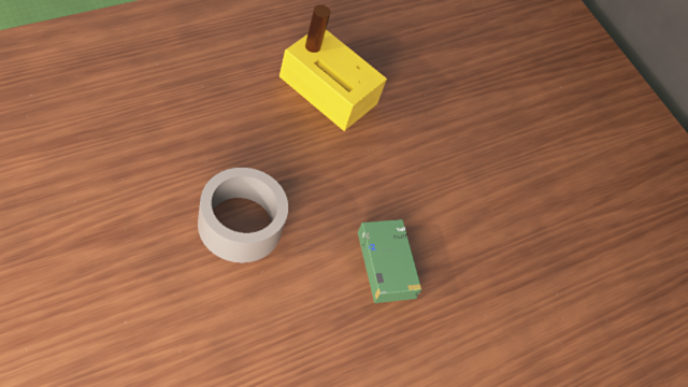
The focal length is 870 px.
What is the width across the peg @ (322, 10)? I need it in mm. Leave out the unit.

21

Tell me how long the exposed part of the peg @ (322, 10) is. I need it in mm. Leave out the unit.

66

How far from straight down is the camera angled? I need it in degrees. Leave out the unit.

34

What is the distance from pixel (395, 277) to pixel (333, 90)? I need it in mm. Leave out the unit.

257

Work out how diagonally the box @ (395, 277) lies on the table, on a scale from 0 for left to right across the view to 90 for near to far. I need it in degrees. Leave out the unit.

78

